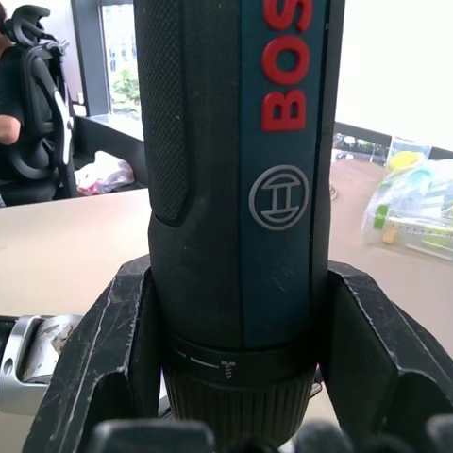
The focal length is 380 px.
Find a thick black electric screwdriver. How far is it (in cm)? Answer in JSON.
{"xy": [239, 75], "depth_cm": 5.7}
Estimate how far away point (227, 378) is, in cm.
7.4
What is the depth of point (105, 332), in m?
0.062
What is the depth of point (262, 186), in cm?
6.2
